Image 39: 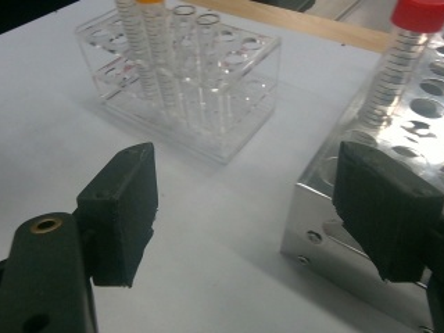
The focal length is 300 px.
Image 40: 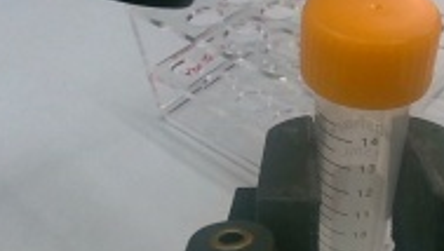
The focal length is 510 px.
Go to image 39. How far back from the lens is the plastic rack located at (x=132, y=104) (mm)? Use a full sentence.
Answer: The distance from the camera to the plastic rack located at (x=132, y=104) is 297 millimeters.
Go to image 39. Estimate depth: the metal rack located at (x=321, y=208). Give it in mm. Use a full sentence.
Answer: Looking through the camera, the metal rack located at (x=321, y=208) is about 141 millimeters away.
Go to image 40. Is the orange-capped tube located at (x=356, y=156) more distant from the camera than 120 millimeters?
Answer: no
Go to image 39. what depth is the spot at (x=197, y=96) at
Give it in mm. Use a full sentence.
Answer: From the lens, the spot at (x=197, y=96) is about 215 millimeters away.
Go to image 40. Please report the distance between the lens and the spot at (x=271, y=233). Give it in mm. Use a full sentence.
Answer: The distance from the camera to the spot at (x=271, y=233) is 73 millimeters.
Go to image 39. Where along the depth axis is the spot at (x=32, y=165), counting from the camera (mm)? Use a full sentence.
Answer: The spot at (x=32, y=165) sits 251 millimeters from the camera.
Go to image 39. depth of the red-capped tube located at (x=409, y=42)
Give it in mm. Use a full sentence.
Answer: The z-distance from the camera to the red-capped tube located at (x=409, y=42) is 127 millimeters.
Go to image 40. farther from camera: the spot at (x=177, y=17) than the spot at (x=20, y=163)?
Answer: no
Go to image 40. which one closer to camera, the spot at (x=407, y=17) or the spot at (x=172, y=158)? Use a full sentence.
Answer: Of the two, the spot at (x=407, y=17) and the spot at (x=172, y=158), the one nearest the camera is the spot at (x=407, y=17).
